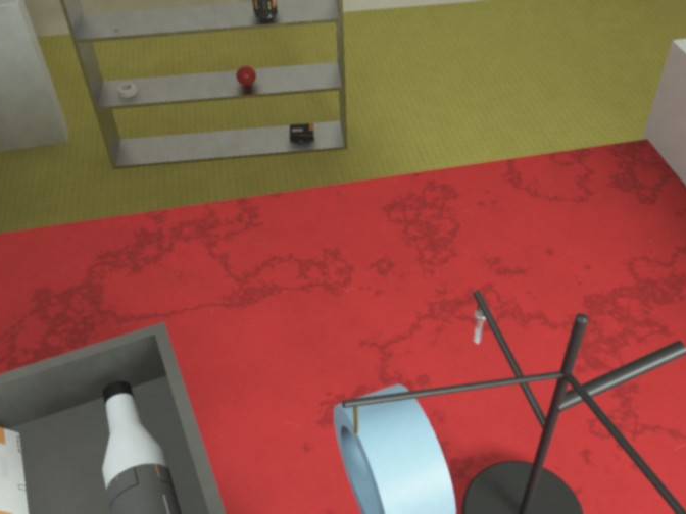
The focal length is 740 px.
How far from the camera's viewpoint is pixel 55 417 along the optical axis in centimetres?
79.6

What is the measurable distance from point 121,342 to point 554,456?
45.8cm

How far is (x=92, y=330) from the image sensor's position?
0.885m

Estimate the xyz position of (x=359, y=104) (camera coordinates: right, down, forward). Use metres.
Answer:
(0.063, -0.574, 2.795)

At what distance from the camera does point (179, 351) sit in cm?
85.9

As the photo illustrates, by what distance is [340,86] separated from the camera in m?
2.426

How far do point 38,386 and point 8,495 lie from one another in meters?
0.115

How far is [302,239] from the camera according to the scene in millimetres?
987

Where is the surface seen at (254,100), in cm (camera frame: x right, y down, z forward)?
(-33.8, -60.0, 283.9)

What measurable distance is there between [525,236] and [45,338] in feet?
2.014

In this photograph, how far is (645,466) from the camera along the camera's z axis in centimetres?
47.1

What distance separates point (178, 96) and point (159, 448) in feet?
6.152

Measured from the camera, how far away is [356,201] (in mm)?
1039

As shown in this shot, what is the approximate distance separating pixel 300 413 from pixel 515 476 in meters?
0.228

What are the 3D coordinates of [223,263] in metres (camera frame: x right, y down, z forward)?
(-0.155, 0.008, 0.959)

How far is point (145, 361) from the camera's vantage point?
0.802 meters

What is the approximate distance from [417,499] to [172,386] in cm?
33.1

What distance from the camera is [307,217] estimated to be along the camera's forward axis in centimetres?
101.8
